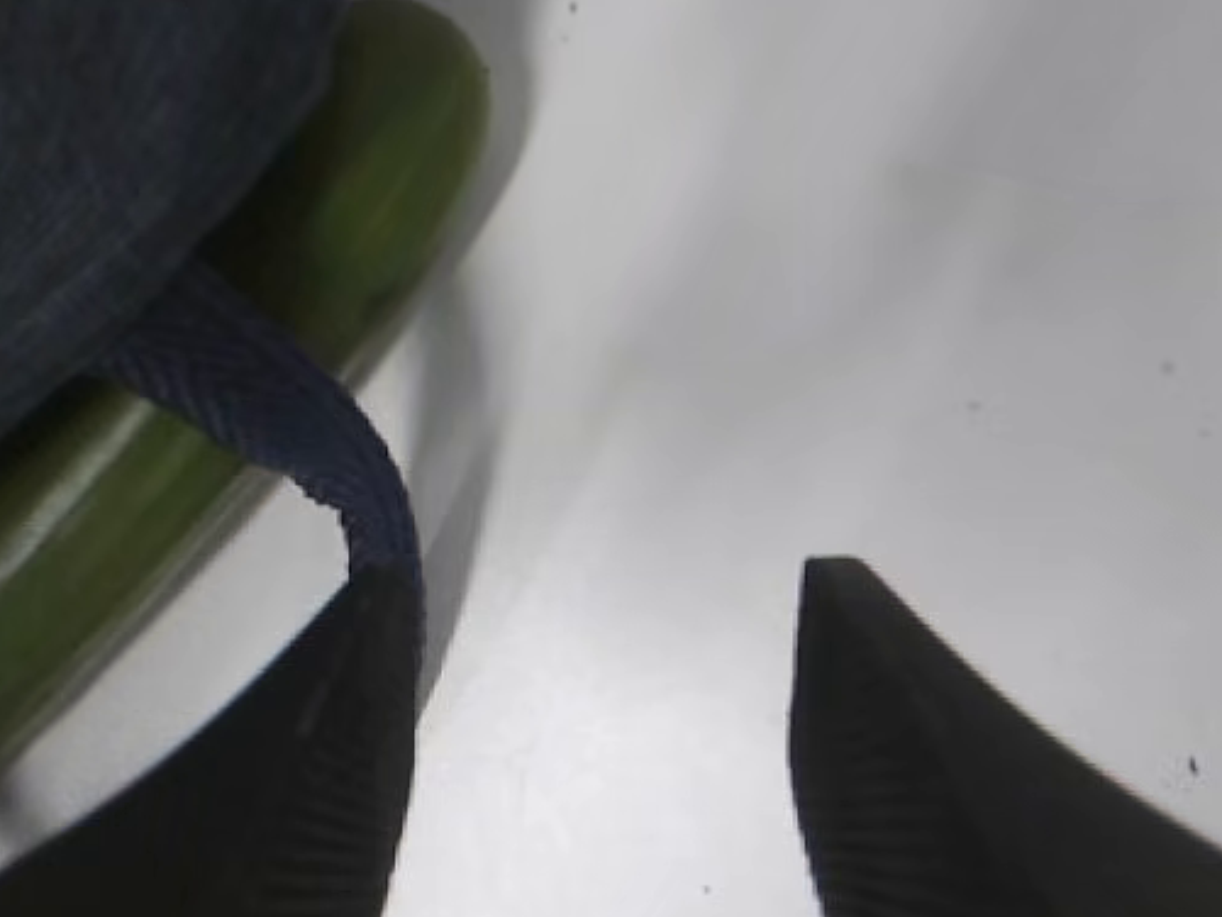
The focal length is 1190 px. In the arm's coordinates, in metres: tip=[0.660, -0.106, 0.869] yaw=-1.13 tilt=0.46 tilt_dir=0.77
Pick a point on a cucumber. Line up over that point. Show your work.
Cucumber: at (337, 191)
Going straight down, the gripper lands at: (667, 551)
Gap right in the picture ≈ -0.042 m
Gap up in the picture ≈ 0.054 m
Picture right, in the arm's axes = (cos(yaw), sin(yaw)) = (cos(-1.13), sin(-1.13)) = (0.427, -0.904)
Picture up, in the arm's axes = (-sin(yaw), cos(yaw)) = (0.904, 0.427)
Move = gap right × picture right + gap up × picture up = -0.042 × (0.427, -0.904) + 0.054 × (0.904, 0.427) = (0.031, 0.061) m
Goal = tip + move = (0.660, -0.106) + (0.031, 0.061) = (0.691, -0.045) m
Length of the move = √(0.031² + 0.061²) = 0.068 m
Lined up before moving (within 0.02 m)? 0.068 ≥ 0.02, so no
